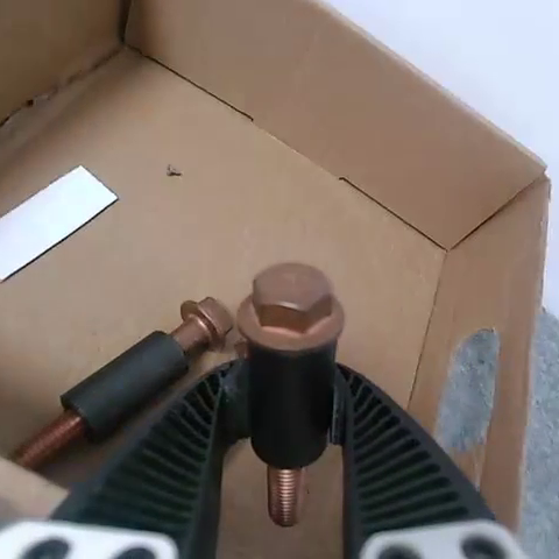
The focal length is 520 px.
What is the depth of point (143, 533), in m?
0.073
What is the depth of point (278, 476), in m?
0.126
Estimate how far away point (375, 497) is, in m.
0.086
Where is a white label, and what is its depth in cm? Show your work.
Position in the image: (39, 221)
Edges: (24, 201), (54, 244)
Span in pixels = √((54 − 24)² + (244 − 201)²) = 52 px
Actual span ≈ 1.8 cm
Depth = focal length × actual span / span in pixels = 520 × 1.8 / 52 = 18.0 cm
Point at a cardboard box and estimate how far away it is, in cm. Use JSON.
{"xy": [322, 92], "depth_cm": 22.2}
